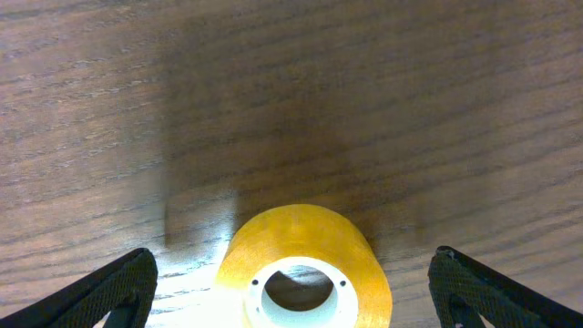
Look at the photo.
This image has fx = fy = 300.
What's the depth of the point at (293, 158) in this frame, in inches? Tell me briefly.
From the viewpoint of this photo, the point at (293, 158) is 3.9 in away.

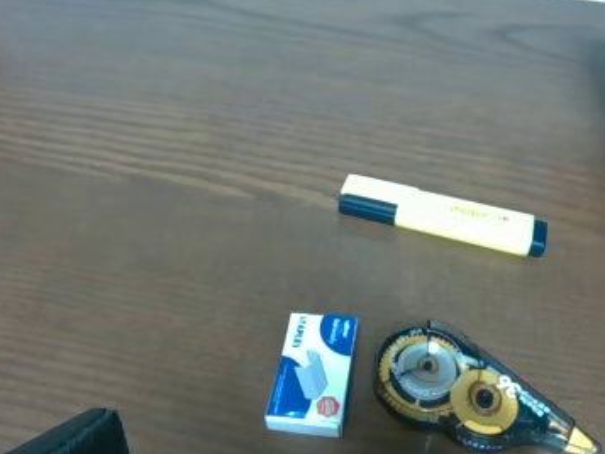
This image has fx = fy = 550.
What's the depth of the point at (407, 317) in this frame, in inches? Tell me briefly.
From the viewpoint of this photo, the point at (407, 317) is 10.5 in away.

